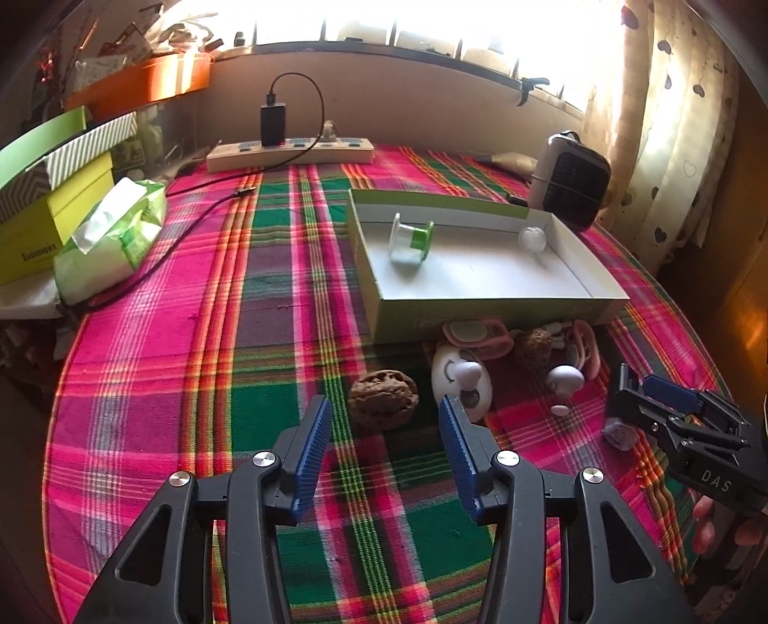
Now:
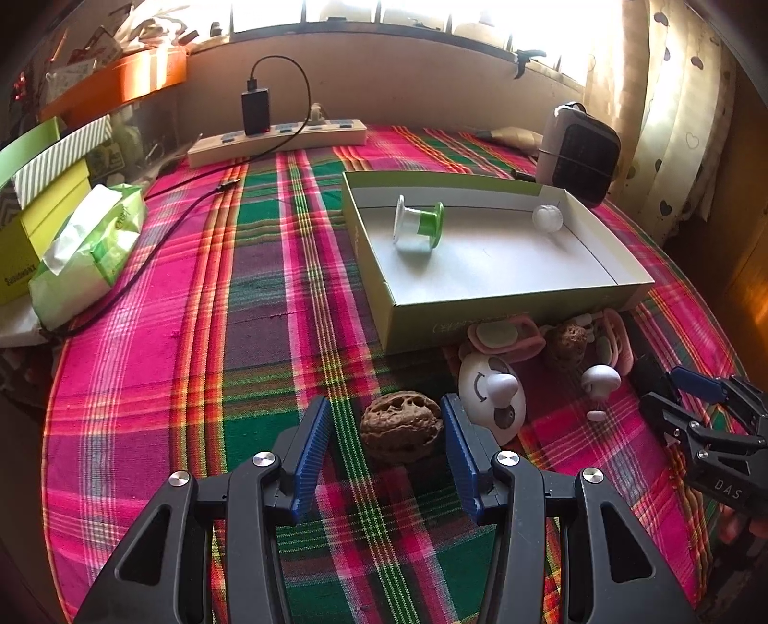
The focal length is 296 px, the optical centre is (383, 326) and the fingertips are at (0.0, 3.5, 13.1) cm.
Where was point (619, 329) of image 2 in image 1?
[588, 338]
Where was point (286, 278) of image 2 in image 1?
[294, 277]
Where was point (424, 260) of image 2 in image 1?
[414, 271]
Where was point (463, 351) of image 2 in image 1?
[439, 344]
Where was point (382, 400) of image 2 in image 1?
[368, 374]
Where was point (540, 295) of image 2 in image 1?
[512, 301]
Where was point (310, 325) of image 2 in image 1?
[312, 316]
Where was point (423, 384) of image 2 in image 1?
[404, 369]
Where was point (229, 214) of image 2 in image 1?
[245, 218]
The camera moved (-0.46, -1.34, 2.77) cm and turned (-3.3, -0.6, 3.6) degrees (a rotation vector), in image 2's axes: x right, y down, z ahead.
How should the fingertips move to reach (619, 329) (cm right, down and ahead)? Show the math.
In image 1: (588, 338)
Lens distortion: too large to triangulate
Depth ≈ 15.8 cm
Right of the camera ≈ 16.4 cm
Down from the camera ≈ 0.2 cm
Offset = (right, down, depth) - fingertips = (16.4, 0.2, 15.8) - (0.0, 3.5, 13.1) = (16.4, -3.3, 2.7) cm
Is that point where the fingertips would close? no
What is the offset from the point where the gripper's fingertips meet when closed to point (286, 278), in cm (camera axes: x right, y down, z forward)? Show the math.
In image 1: (294, 277)
Lens distortion: small
Corrected for the turn = (294, 277) rotated by (3.3, 0.6, -3.6) degrees = (293, 265)
Parallax in y = 265 - 278 = -13 px
Pixels from centre = 265 - 326 = -61 px
Depth = (focal length · move down - pixels from centre · move ahead) / parallax = (296 · (-1.34) - (-61) · 2.77) / (-13) = (-396.64 - (-168.97)) / (-13) = -227.67 / (-13) = 17.5 cm
Right of the camera ≈ -6.0 cm
Down from the camera ≈ -3.0 cm
Offset = (right, down, depth) - fingertips = (-6.0, -3.0, 17.5) - (0.0, 3.5, 13.1) = (-6.0, -6.5, 4.4) cm
Is that point where the fingertips would close? no
